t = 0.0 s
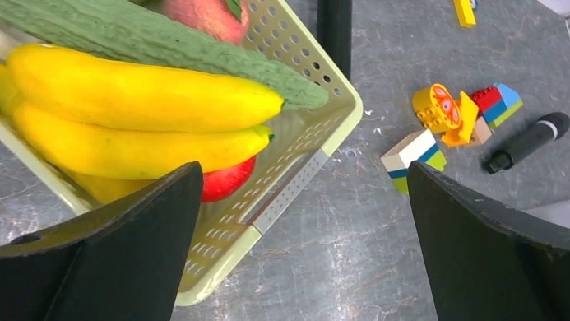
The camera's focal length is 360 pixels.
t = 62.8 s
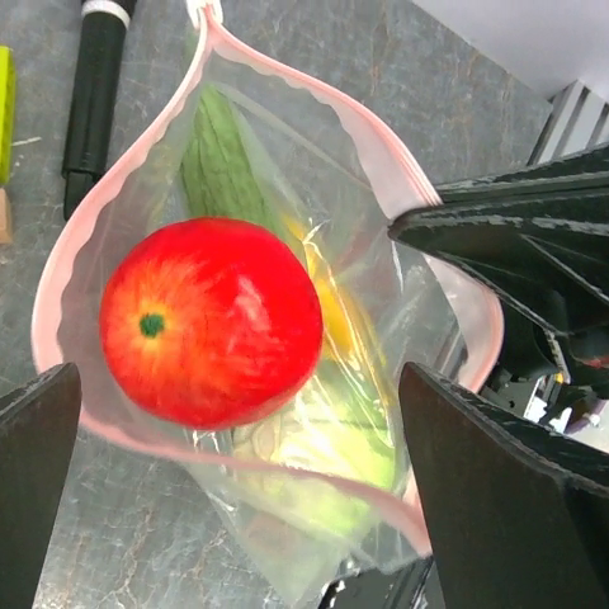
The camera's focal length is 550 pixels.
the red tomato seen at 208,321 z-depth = 0.168 m
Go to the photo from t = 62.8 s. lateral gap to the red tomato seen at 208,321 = left: 0.010 m
